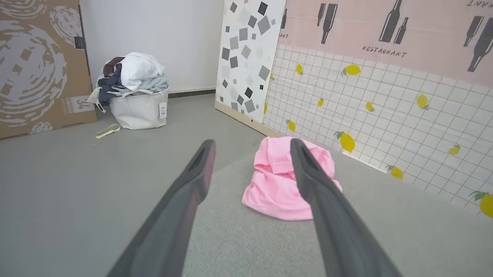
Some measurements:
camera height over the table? 270 mm
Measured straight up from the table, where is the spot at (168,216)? 213 mm
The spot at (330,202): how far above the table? 220 mm
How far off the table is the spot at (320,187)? 220 mm
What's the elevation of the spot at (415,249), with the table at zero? 0 mm
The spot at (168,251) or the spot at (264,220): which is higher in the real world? the spot at (168,251)
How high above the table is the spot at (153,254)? 212 mm
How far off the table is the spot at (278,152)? 80 mm
